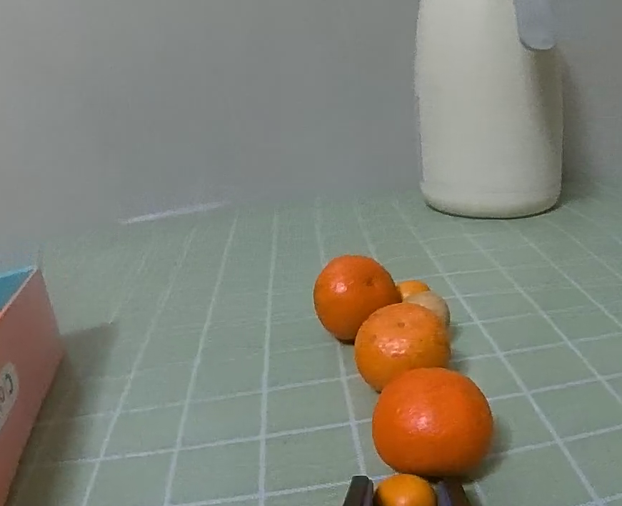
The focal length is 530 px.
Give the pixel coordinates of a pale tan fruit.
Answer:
(433, 306)

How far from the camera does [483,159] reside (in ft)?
1.40

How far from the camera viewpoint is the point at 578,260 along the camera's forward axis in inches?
13.45

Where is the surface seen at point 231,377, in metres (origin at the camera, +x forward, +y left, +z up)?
(0.263, 0.041, -0.061)

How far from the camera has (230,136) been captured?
55.4 cm

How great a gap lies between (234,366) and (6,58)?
499 millimetres

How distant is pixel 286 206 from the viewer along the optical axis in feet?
1.85

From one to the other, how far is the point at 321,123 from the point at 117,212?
0.24 meters

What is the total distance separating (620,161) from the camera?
555mm

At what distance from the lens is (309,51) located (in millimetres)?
528

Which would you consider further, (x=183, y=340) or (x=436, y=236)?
(x=436, y=236)

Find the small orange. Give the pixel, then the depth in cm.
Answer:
(404, 504), 13.6 cm

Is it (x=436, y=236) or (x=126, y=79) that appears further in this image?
(x=126, y=79)

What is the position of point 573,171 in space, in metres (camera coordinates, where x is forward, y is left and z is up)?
(0.562, -0.294, 0.105)

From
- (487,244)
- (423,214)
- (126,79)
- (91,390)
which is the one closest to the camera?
(91,390)

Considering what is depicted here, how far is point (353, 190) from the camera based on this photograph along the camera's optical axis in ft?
1.87

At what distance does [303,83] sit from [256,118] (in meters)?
0.06

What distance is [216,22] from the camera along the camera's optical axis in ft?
1.70

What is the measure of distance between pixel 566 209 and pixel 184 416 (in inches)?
15.20
